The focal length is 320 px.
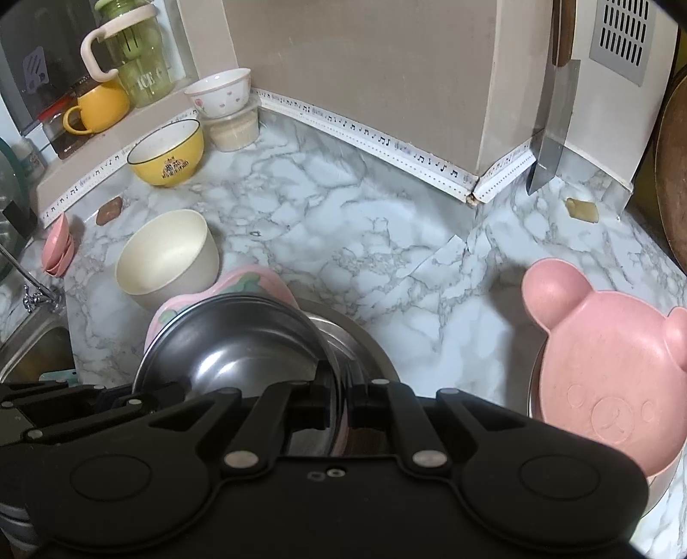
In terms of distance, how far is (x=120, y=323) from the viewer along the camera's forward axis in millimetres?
308

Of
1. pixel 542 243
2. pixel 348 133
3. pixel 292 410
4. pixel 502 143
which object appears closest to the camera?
pixel 292 410

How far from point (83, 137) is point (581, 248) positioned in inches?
30.34

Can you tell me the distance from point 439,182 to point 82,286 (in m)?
0.479

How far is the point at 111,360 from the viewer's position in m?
0.281

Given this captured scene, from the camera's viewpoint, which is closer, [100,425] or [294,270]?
[100,425]

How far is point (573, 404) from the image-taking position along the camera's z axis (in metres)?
0.191

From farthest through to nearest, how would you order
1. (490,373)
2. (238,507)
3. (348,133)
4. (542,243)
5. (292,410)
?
(348,133)
(542,243)
(490,373)
(292,410)
(238,507)

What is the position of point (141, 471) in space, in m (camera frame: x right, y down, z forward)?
(-0.037, 0.034, 0.046)

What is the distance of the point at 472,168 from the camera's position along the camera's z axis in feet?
0.878

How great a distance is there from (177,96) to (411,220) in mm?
456

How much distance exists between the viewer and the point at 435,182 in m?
0.298

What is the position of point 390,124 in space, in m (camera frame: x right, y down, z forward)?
(0.058, -0.183, 0.313)

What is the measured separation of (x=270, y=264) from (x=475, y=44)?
0.284m

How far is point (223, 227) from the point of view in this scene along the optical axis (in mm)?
372

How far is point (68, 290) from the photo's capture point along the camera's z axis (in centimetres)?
35.4

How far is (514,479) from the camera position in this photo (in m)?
0.046

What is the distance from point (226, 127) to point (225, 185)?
0.112 m

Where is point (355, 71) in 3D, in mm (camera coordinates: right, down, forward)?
(21, -242, 292)

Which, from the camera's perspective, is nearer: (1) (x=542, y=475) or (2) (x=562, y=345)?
(1) (x=542, y=475)

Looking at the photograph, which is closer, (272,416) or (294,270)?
(272,416)

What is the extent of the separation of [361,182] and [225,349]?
0.960 feet

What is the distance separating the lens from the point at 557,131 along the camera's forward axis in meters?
0.304
